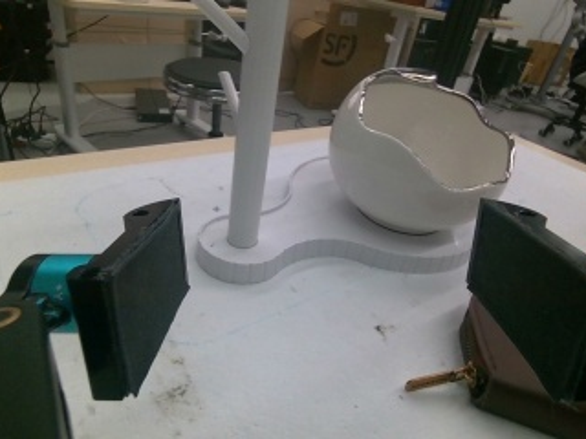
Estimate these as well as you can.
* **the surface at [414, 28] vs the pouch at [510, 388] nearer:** the pouch at [510, 388]
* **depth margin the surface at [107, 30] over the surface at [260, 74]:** 173cm
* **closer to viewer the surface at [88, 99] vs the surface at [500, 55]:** the surface at [88, 99]
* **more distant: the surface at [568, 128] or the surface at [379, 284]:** the surface at [568, 128]
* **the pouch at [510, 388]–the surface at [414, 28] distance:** 259cm
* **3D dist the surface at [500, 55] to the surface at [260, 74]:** 375cm
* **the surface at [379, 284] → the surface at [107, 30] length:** 216cm
